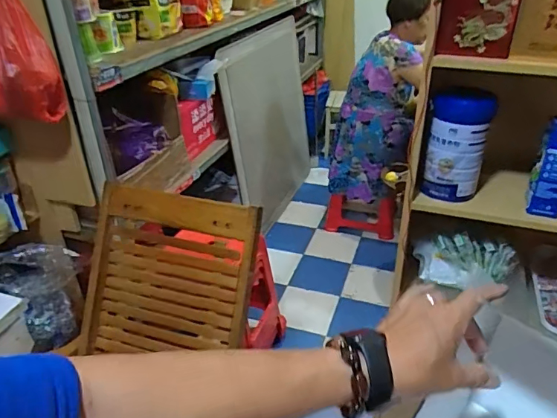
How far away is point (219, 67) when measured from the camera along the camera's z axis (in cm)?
182.3

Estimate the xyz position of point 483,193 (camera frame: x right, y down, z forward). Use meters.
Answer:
(0.484, -0.038, 1.067)

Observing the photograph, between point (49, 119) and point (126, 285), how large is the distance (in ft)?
1.485

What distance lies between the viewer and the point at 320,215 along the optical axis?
249.8cm

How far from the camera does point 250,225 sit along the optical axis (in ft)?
3.548

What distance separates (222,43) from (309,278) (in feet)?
3.551

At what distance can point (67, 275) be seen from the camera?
139.0 centimetres

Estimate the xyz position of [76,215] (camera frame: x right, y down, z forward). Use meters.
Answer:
(-0.607, 0.019, 1.416)

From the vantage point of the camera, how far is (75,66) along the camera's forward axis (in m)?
1.136

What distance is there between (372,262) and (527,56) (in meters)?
1.550

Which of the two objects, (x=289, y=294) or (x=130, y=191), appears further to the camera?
(x=289, y=294)

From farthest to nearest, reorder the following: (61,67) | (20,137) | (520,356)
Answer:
(20,137), (61,67), (520,356)

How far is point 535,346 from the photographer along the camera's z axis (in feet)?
1.404

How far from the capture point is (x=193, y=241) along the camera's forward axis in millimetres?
1153

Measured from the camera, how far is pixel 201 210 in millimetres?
1142

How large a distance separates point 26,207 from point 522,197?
1.355 m

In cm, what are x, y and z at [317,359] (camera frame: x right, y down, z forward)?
(3.1, 12.1, 36.7)

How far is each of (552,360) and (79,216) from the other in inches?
52.05

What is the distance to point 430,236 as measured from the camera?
108.7cm

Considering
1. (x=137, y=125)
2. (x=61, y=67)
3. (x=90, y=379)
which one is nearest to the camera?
(x=90, y=379)

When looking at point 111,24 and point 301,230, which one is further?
point 301,230

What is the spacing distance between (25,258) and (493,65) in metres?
1.263

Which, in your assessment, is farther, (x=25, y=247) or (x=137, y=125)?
(x=137, y=125)
